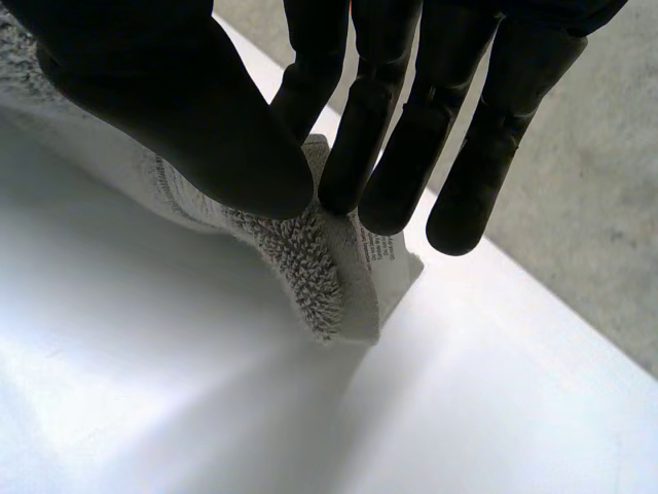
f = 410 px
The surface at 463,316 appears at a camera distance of 43.7 cm.
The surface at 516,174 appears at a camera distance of 53.7 cm.
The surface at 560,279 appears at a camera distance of 53.8 cm.
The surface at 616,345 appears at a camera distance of 51.7 cm.
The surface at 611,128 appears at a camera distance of 46.3 cm.
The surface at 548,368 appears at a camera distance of 42.4 cm.
